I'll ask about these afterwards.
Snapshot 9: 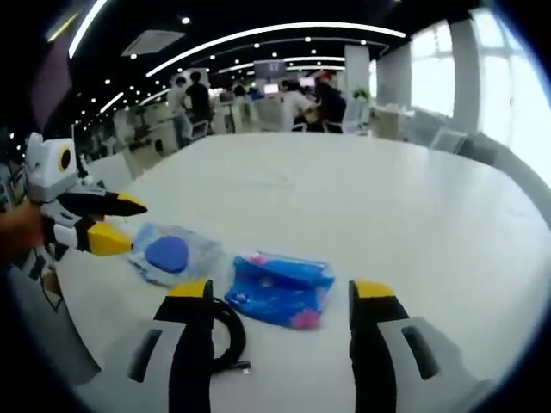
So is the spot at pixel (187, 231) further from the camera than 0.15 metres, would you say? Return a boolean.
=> true
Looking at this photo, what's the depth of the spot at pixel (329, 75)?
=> approximately 4.29 metres
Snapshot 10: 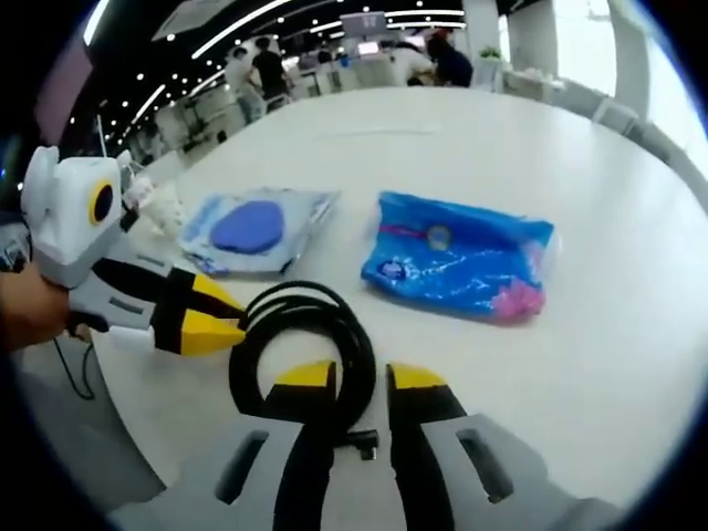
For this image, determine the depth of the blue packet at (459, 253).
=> approximately 0.16 metres
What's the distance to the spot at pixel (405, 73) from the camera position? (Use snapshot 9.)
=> approximately 2.65 metres
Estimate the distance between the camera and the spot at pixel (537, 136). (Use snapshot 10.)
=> approximately 0.32 metres
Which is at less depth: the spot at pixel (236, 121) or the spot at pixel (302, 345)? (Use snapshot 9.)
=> the spot at pixel (302, 345)
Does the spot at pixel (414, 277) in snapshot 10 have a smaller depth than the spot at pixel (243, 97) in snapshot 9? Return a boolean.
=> true
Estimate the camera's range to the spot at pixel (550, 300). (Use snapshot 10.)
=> approximately 0.13 metres
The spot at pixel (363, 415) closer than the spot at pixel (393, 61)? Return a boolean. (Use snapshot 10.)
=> true
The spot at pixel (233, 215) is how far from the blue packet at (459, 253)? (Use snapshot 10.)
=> approximately 0.26 metres
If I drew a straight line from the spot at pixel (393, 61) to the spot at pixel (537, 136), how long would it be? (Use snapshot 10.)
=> approximately 1.78 metres
